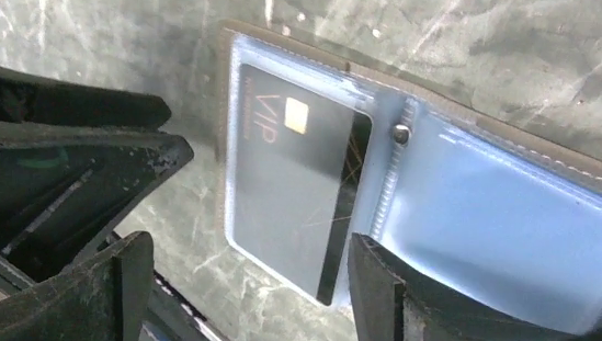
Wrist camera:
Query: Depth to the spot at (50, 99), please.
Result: 204 millimetres
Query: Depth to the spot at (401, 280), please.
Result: 103 millimetres
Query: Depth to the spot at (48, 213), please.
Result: 168 millimetres
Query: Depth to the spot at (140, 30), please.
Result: 223 millimetres
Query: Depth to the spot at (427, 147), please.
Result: 141 millimetres
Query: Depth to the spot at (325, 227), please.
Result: 170 millimetres
